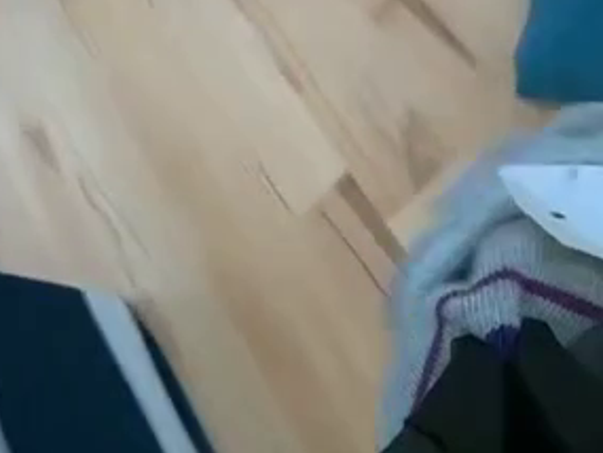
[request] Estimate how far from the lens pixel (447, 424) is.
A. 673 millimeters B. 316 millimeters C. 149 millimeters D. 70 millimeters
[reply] D. 70 millimeters
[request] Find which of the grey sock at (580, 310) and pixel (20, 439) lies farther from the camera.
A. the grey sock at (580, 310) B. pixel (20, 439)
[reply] B. pixel (20, 439)
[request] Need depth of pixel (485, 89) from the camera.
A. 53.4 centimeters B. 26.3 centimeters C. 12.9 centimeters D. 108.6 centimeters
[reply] B. 26.3 centimeters
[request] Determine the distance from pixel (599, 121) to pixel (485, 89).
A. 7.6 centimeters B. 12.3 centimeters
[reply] B. 12.3 centimeters
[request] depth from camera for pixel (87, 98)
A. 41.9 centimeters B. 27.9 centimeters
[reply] A. 41.9 centimeters
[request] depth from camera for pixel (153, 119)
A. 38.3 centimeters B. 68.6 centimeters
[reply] A. 38.3 centimeters
